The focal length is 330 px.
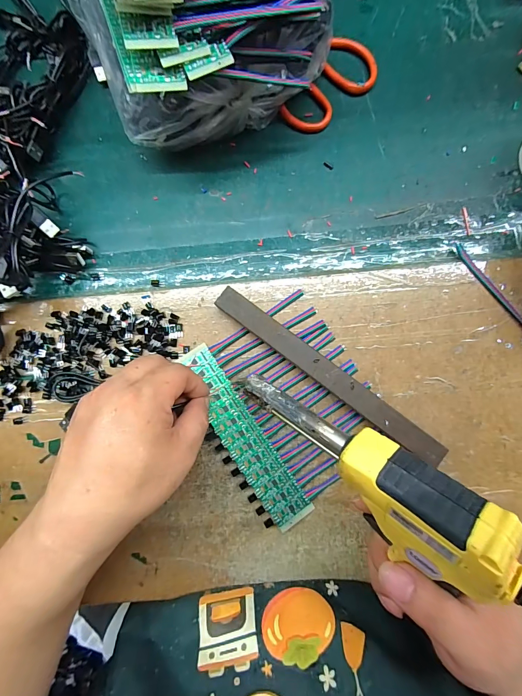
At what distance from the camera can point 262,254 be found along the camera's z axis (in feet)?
0.979

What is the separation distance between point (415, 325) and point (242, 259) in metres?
0.161

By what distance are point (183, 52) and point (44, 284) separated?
0.223 metres

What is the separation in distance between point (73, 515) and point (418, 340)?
0.275 metres

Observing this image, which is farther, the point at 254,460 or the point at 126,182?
the point at 126,182

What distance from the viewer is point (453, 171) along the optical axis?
0.296 meters

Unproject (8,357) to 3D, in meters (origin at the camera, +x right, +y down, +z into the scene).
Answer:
(-0.225, 0.009, 0.294)

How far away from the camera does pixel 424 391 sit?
277mm

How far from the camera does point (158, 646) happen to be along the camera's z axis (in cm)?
24.2

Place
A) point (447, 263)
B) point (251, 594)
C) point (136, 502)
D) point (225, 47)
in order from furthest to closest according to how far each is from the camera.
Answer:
point (447, 263)
point (251, 594)
point (225, 47)
point (136, 502)

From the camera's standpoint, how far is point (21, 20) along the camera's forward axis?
31.3 centimetres

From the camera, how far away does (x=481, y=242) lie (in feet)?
0.946

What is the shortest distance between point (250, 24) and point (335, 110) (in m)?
0.119

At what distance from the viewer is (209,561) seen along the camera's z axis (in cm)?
27.3

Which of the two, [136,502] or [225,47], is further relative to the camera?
[225,47]

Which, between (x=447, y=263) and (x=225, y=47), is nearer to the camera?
(x=225, y=47)

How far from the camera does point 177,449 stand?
208 millimetres

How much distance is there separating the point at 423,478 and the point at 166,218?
28.6 cm

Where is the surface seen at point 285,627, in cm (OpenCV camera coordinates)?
(1.7, 19.3, 22.8)

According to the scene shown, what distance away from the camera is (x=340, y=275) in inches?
11.36

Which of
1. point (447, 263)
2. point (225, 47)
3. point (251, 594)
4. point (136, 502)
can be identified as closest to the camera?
point (136, 502)

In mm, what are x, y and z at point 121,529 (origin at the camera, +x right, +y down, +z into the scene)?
(-79, 103, 188)

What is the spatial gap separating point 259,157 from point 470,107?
0.196 meters
